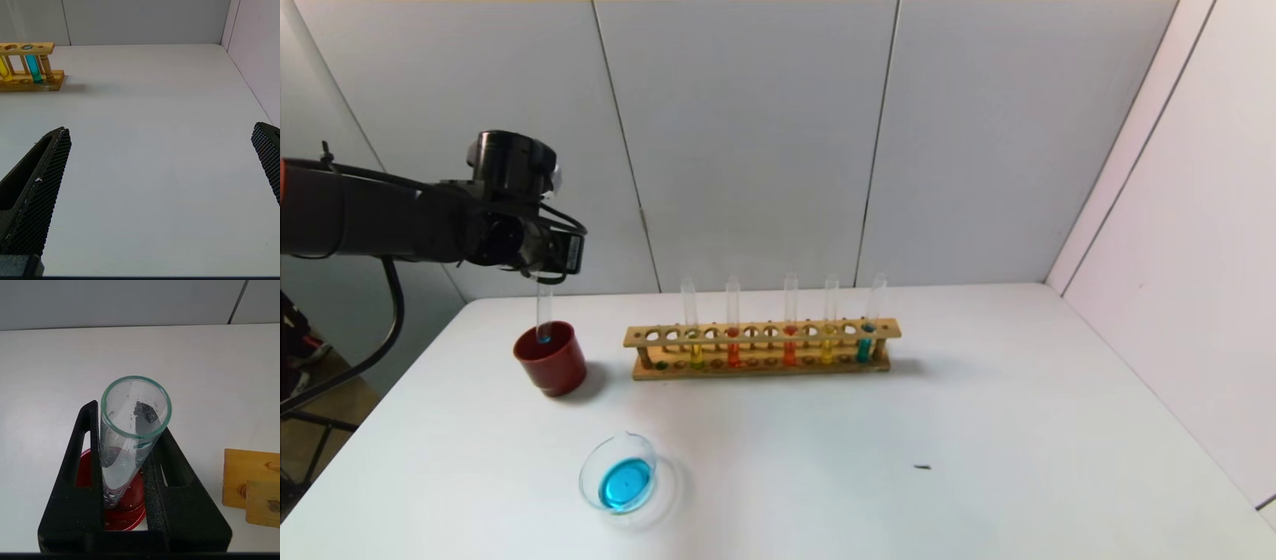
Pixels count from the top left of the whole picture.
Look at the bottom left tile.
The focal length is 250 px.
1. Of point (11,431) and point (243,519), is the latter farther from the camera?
no
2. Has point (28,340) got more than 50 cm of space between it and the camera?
no
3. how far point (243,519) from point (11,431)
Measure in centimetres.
roughly 32.2 cm
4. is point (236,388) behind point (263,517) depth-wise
yes
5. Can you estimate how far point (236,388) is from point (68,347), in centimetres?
roughly 23.7 cm
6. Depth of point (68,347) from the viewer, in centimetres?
roughly 36.5 cm
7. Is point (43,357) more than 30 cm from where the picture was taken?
yes
